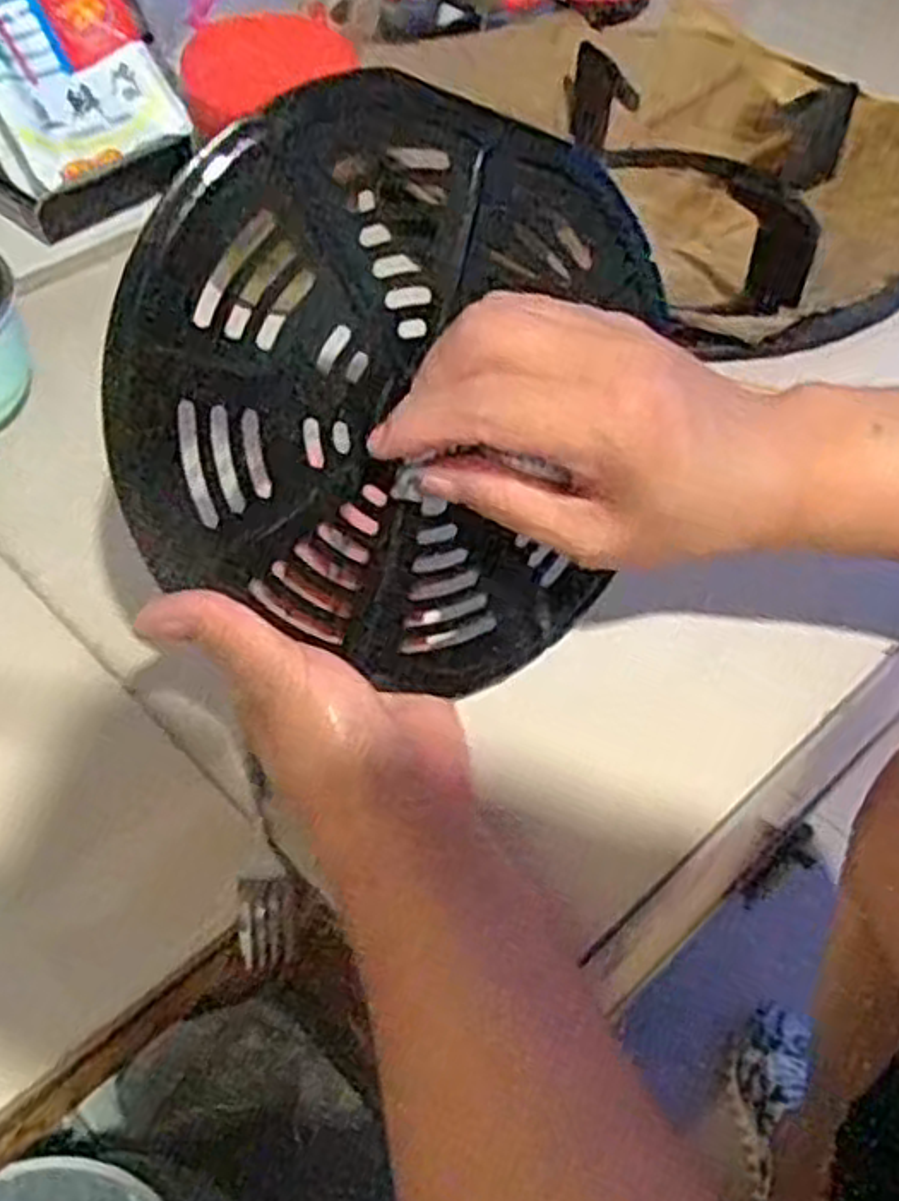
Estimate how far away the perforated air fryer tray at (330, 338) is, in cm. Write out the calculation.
Edge pixels: (381, 68), (381, 690)
True size ≈ 20.6 cm
Apparent size = 690 - 68 = 622 px
Focal length ≈ 1030 px
Distance = focal length × true size / apparent size = 1030 × 20.6 / 622 = 34.1 cm
